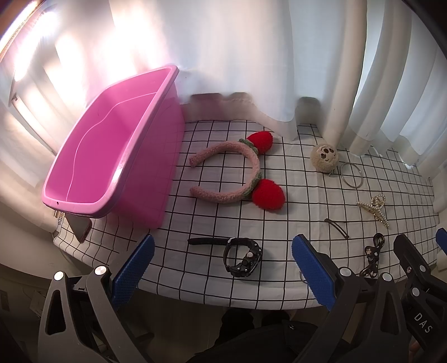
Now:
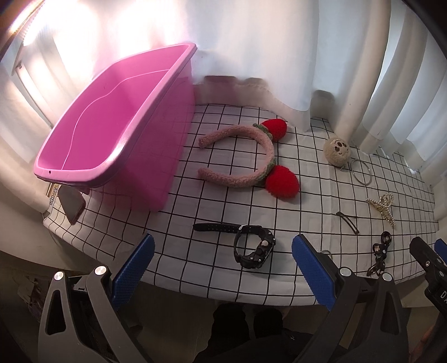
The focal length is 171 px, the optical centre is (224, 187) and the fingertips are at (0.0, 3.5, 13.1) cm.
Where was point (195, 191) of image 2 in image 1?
[189, 209]
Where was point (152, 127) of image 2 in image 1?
[145, 150]
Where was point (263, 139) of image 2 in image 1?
[249, 154]
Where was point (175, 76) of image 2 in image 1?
[162, 98]
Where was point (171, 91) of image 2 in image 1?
[159, 114]
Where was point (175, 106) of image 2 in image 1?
[165, 127]
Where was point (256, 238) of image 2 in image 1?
[246, 248]
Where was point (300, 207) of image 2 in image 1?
[287, 217]
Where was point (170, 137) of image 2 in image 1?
[162, 158]
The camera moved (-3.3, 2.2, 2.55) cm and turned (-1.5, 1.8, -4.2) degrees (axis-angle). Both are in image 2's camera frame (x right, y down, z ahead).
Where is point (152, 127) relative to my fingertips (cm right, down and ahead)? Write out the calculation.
Same point in image 1: (145, 150)
Lens distortion: too large to triangulate
Depth by eye ≈ 20.3 cm
Right of the camera ≈ -9.6 cm
Down from the camera ≈ -8.0 cm
From the fingertips = (right, down, depth) − fingertips = (-9.6, -8.0, 20.3) − (0.0, 3.5, 13.1) = (-9.6, -11.5, 7.2) cm
Between the fingers? no
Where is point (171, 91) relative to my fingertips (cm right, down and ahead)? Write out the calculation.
Same point in image 1: (159, 114)
Lens distortion: too large to triangulate
Depth by eye ≈ 23.6 cm
Right of the camera ≈ -8.6 cm
Down from the camera ≈ -15.5 cm
From the fingertips = (right, down, depth) − fingertips = (-8.6, -15.5, 23.6) − (0.0, 3.5, 13.1) = (-8.6, -19.0, 10.5) cm
Between the fingers? no
